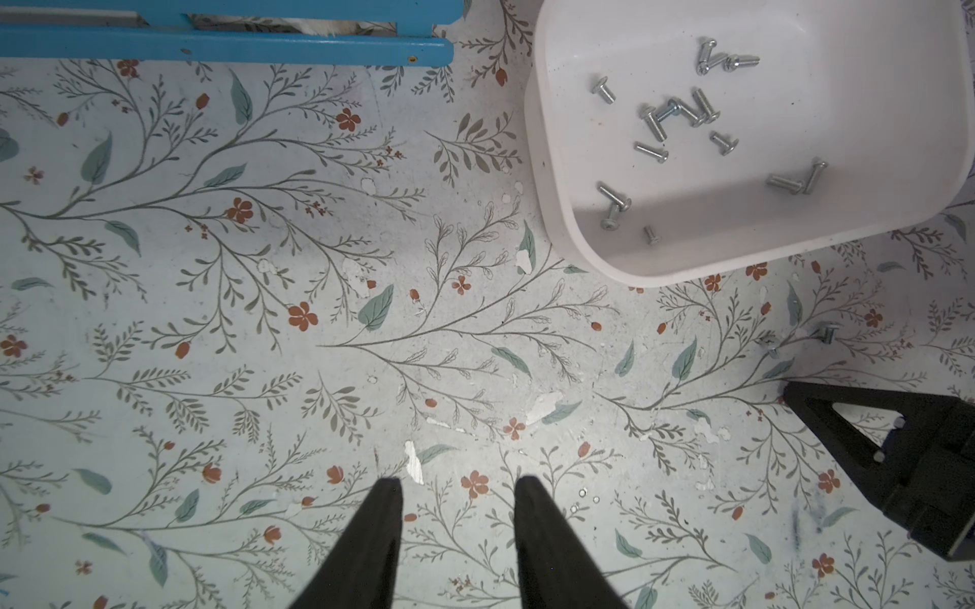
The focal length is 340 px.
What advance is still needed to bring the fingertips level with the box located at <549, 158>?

13.5 centimetres

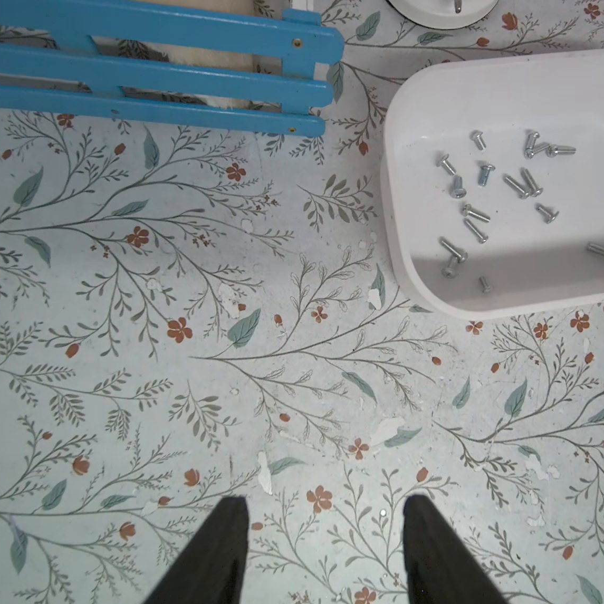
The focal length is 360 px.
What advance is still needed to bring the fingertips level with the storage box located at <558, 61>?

22.6 centimetres

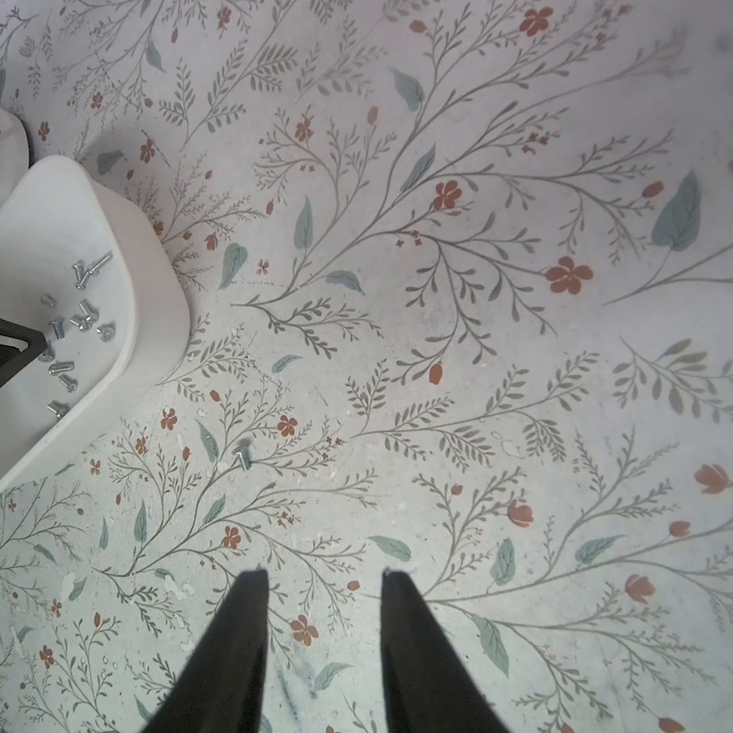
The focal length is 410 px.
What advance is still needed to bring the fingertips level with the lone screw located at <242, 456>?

16.4 centimetres

